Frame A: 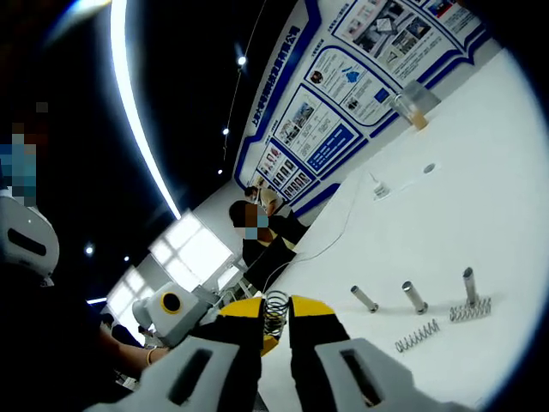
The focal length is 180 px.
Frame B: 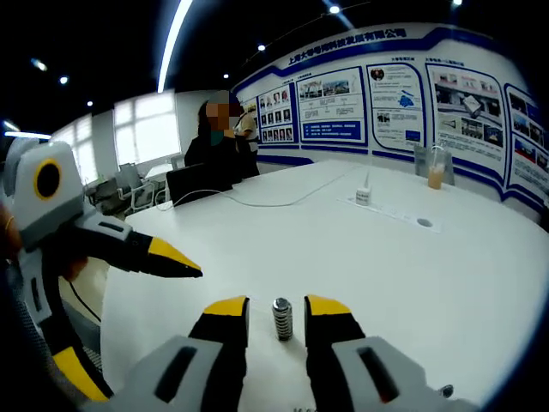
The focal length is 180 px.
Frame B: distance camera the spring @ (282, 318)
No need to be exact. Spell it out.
Thirteen centimetres.

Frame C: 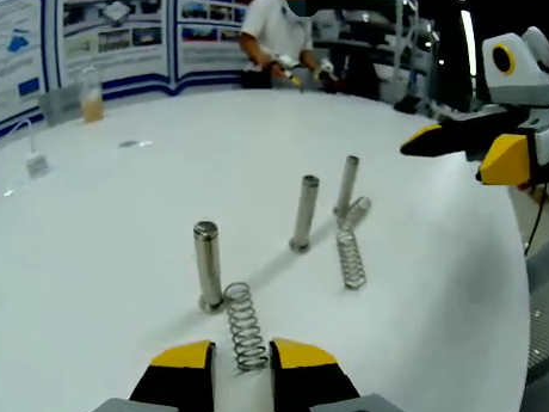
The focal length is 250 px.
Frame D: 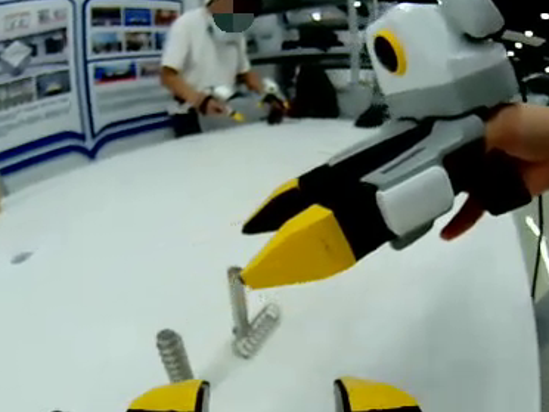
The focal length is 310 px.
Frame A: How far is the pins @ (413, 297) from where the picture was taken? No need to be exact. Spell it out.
Fourteen centimetres.

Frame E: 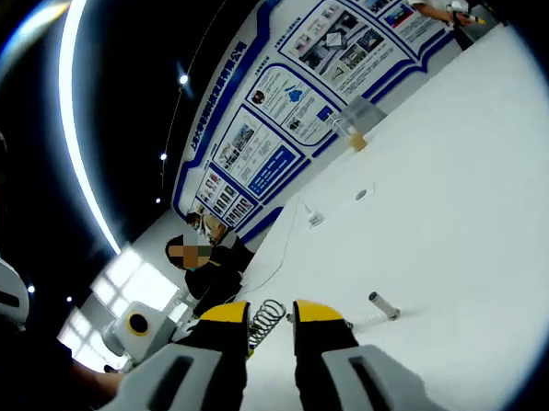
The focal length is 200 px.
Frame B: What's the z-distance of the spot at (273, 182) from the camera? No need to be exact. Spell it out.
Sixty-nine centimetres.

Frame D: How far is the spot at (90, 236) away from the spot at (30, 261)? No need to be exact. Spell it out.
Ten centimetres.

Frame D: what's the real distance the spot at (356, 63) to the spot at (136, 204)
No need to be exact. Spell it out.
Two hundred five centimetres.

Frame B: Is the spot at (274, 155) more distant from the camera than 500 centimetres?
No.

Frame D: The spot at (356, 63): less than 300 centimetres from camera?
Yes.

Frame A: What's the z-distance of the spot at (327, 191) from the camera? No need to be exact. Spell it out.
Three hundred sixteen centimetres.

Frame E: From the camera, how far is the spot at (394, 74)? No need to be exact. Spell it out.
One hundred thirty-four centimetres.

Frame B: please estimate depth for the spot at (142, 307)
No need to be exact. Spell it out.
Seventeen centimetres.

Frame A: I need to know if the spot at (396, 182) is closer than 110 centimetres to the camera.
Yes.

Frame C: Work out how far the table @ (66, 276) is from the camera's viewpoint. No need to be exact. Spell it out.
Fourteen centimetres.

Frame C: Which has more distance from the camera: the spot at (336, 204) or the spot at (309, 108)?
The spot at (309, 108).

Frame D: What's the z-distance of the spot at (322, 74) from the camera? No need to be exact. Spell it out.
Two hundred twenty-nine centimetres.

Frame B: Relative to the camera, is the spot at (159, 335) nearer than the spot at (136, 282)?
Yes.

